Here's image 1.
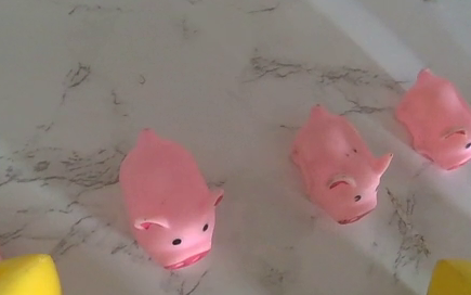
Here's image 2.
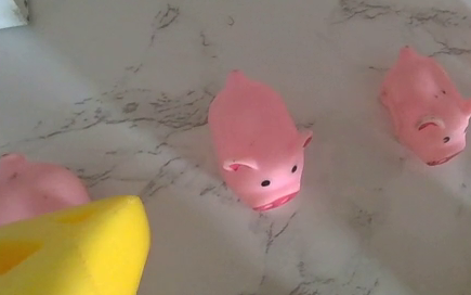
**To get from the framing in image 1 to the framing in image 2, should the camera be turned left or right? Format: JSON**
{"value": "left"}

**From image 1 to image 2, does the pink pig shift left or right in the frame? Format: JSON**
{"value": "right"}

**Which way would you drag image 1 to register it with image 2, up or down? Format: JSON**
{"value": "up"}

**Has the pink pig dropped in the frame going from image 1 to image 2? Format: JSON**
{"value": "no"}

